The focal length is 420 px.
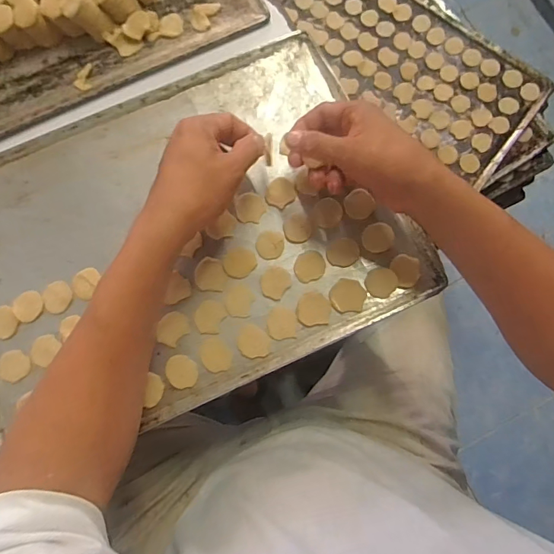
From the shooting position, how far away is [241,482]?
0.412 meters

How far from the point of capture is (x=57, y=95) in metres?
0.470

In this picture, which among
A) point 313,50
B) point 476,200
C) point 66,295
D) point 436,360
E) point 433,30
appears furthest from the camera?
point 433,30

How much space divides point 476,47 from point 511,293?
1.738 ft

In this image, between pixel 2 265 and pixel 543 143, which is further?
pixel 543 143

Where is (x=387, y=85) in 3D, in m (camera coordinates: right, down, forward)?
(0.177, -0.306, 0.672)

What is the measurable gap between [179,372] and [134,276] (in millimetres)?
120

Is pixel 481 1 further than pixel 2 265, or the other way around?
pixel 481 1

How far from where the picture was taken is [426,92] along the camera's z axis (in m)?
0.674

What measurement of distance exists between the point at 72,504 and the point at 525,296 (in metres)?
0.384

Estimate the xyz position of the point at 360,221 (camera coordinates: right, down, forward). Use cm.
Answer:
(8.6, -5.7, 43.3)

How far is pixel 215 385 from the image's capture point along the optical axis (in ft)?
1.303

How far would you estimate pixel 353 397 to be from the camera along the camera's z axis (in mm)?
578

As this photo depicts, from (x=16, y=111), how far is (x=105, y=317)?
0.308 metres

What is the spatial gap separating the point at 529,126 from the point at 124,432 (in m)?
0.720

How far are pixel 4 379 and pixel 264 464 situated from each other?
0.267 m

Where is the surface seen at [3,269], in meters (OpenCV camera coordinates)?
(-0.280, -0.008, 0.431)

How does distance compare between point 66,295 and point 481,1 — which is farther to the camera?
point 481,1

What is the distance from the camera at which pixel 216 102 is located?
46.5 cm

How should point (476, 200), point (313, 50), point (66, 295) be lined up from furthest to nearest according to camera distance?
1. point (313, 50)
2. point (66, 295)
3. point (476, 200)

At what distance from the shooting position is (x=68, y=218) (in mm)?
437

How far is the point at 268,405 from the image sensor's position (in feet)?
3.888

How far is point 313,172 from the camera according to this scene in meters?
0.405
